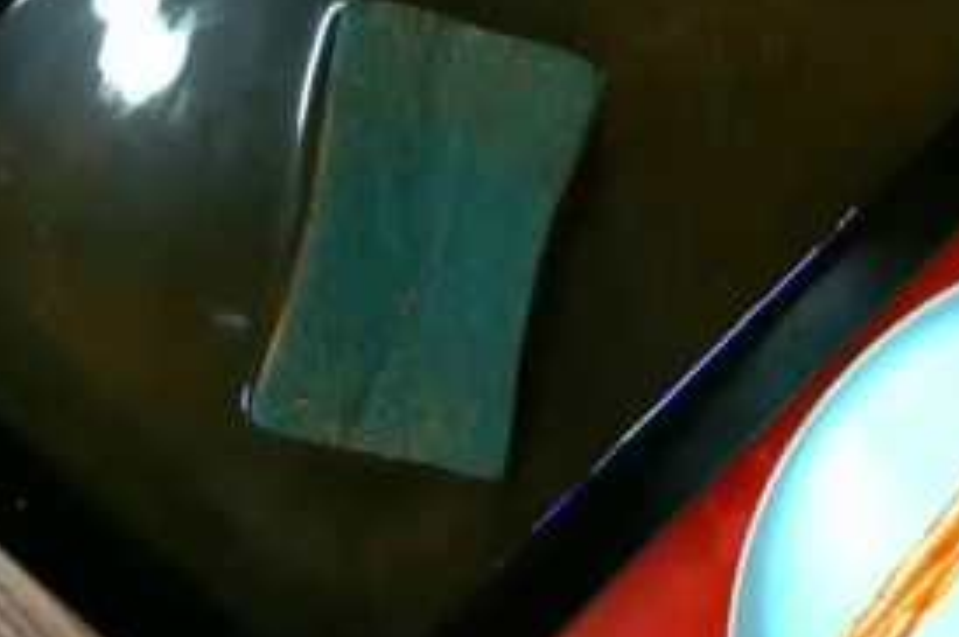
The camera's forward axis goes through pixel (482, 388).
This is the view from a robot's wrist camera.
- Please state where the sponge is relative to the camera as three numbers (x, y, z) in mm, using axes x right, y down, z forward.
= (-4, -56, 227)
